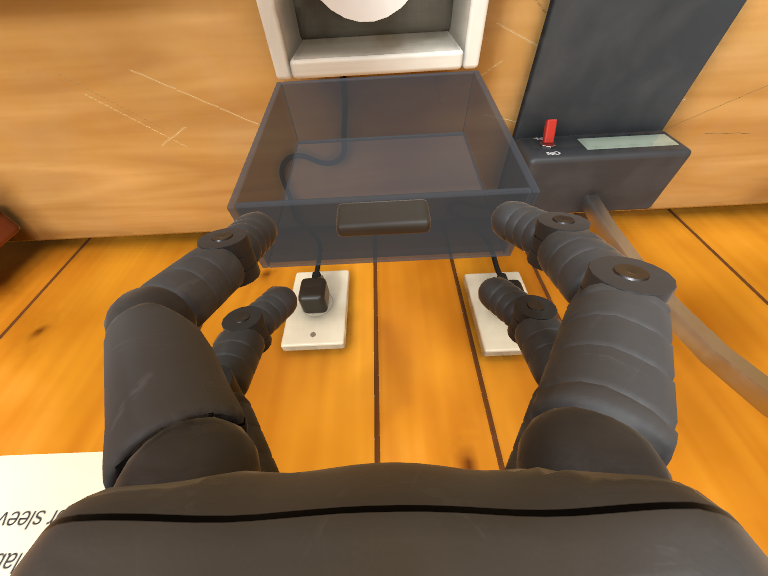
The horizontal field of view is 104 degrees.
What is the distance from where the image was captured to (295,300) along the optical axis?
14.4 cm

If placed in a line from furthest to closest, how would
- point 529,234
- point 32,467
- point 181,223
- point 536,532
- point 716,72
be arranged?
point 181,223 > point 716,72 > point 32,467 > point 529,234 > point 536,532

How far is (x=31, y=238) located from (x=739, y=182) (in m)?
0.961

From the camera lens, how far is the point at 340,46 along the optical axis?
9.14 inches

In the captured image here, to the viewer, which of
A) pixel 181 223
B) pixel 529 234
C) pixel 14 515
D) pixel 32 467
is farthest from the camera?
pixel 181 223

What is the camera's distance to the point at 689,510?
0.029 meters

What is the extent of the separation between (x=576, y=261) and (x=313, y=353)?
0.272 m

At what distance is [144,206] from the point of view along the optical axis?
388 millimetres

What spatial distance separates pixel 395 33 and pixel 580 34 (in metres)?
0.160

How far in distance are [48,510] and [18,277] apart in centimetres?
34.2

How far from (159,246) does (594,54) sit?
21.99 inches

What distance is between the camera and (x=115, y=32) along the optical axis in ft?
0.836

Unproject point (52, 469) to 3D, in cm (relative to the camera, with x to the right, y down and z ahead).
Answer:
(-28.0, 15.3, 25.2)

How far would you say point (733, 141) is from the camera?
13.47 inches

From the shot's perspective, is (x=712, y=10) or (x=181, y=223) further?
(x=181, y=223)

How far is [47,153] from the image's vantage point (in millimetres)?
332

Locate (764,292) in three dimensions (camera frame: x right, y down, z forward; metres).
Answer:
(0.429, 0.005, 0.336)

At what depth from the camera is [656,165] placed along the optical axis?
0.298m

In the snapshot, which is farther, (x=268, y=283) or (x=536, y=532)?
(x=268, y=283)

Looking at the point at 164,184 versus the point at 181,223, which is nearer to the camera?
the point at 164,184

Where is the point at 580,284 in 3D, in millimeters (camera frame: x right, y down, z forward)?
(53, -1, 80)

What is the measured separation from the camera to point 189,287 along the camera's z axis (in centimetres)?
8.1

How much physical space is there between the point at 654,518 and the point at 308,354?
0.304m
